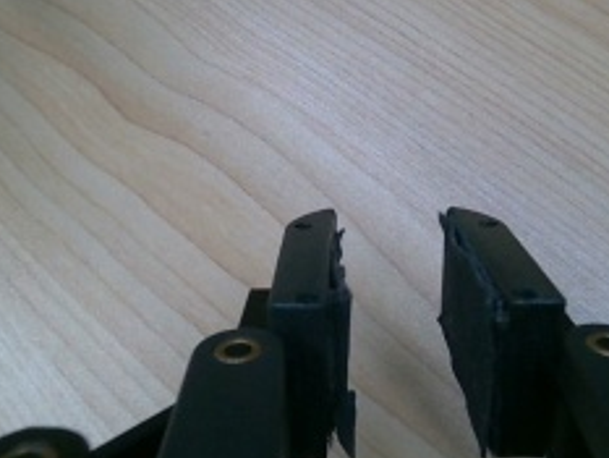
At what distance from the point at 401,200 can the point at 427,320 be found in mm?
32

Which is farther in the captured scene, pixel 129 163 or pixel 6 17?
pixel 6 17

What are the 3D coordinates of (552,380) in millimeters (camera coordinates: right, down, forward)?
(32, 19, 70)

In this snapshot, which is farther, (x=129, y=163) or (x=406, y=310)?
(x=129, y=163)

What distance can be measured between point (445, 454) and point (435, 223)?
0.054 meters

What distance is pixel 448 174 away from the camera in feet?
0.482

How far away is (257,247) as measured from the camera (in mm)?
145

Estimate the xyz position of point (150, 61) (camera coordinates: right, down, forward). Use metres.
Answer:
(-0.045, -0.050, 0.171)

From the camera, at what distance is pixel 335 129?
0.509 ft

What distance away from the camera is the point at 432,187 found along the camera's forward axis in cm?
14.6

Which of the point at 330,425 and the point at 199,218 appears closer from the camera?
the point at 330,425

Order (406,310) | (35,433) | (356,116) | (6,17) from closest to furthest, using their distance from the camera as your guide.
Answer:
(35,433)
(406,310)
(356,116)
(6,17)

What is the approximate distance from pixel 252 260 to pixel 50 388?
0.180 ft

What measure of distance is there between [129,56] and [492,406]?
146 millimetres

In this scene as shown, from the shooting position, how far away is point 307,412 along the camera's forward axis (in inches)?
3.01

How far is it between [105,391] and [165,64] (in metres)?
0.093

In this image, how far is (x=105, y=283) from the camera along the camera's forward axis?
5.72 inches

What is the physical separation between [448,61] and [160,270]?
0.321 ft

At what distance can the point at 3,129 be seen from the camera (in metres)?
0.167

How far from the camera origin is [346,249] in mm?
142

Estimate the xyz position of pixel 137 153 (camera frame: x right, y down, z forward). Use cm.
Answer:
(-4.6, -2.1, 15.9)

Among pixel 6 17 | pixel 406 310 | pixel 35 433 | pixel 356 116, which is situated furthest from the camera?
pixel 6 17

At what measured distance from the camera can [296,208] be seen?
0.148 metres
